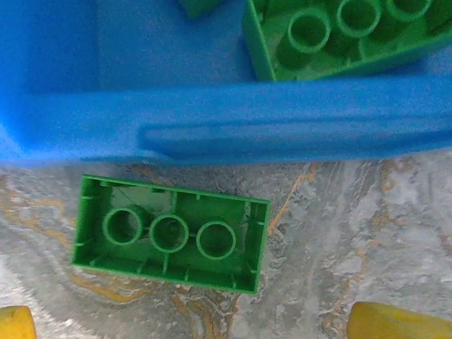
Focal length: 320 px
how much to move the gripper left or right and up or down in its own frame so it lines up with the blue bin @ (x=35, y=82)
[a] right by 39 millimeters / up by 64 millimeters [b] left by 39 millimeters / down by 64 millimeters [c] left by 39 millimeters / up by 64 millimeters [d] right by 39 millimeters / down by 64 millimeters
[c] left by 39 millimeters / up by 64 millimeters
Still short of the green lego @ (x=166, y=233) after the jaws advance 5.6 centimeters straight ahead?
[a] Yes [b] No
[b] No
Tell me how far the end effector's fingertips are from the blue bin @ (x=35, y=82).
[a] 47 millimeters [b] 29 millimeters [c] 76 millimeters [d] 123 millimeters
[c] 76 millimeters
